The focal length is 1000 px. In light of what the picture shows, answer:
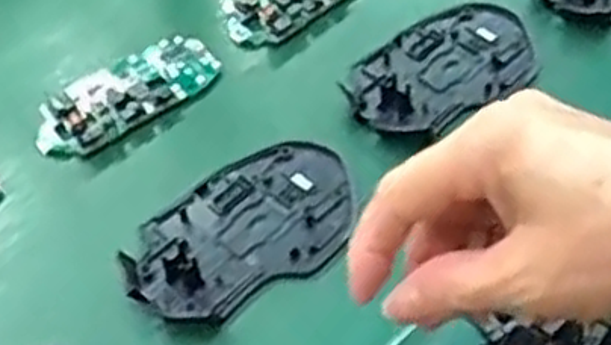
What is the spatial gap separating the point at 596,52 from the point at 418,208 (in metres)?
0.25

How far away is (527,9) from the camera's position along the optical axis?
1.805 feet

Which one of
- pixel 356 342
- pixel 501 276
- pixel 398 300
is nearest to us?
pixel 501 276

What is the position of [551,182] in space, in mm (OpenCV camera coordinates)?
(72, 3, 288)

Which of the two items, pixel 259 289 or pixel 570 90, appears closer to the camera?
pixel 259 289

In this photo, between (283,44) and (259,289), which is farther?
(283,44)

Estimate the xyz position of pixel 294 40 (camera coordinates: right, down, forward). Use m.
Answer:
(-0.006, -0.074, 0.560)

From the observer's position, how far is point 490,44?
534mm

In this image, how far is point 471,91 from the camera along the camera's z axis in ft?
1.69

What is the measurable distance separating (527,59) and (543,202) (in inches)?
9.95

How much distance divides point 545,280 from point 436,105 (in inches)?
9.03

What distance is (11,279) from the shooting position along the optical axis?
0.46m

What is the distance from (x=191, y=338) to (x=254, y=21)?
19.5 cm

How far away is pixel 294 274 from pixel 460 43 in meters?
0.17

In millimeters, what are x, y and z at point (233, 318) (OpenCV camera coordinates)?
(-31, 63, 443)

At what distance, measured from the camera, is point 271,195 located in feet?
1.57

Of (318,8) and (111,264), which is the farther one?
(318,8)

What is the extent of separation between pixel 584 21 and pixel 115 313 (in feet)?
0.96

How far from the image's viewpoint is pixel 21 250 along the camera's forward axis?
0.47 meters

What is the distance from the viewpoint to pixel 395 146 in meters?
0.49

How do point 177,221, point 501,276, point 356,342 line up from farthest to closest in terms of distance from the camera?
point 177,221 → point 356,342 → point 501,276

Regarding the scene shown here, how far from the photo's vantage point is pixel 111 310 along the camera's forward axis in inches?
17.30

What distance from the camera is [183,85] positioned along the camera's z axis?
1.743ft
